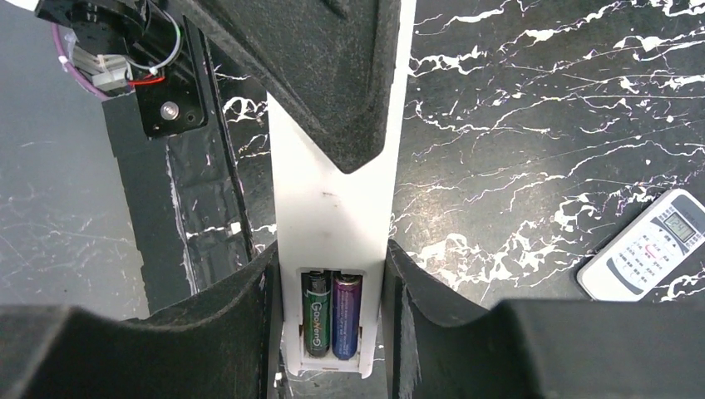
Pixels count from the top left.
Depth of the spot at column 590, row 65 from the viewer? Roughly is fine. 37 centimetres
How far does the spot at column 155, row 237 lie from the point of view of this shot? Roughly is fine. 39 centimetres
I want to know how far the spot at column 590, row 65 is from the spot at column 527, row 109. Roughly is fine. 8 centimetres
